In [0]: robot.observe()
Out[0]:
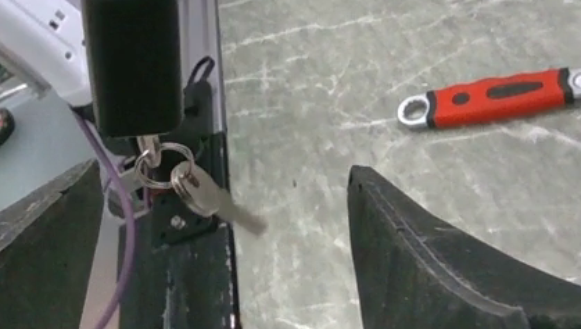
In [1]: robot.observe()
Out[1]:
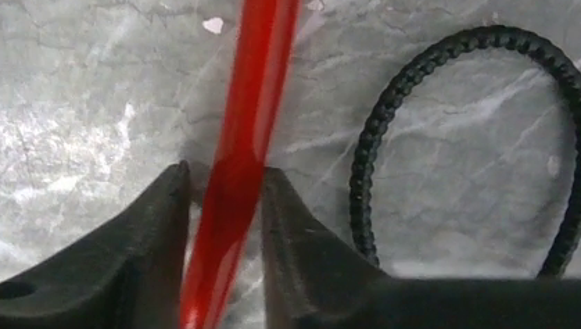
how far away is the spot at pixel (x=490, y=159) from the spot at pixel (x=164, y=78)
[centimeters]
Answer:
8.5cm
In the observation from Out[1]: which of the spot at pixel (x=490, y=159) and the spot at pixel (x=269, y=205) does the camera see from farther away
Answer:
the spot at pixel (x=490, y=159)
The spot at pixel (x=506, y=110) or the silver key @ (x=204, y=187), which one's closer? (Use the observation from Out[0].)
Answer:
the spot at pixel (x=506, y=110)
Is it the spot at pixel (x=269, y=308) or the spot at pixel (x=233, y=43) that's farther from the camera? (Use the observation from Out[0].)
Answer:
the spot at pixel (x=233, y=43)
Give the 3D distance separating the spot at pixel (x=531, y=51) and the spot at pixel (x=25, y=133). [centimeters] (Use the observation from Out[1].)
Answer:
12.4cm
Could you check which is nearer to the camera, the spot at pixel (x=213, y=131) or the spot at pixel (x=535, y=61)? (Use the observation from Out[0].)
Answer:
the spot at pixel (x=535, y=61)
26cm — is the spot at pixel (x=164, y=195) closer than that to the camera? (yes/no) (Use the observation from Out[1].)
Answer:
yes
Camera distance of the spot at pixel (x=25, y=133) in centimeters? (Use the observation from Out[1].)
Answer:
14.5cm
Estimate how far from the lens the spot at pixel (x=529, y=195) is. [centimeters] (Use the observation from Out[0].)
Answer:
44.2cm
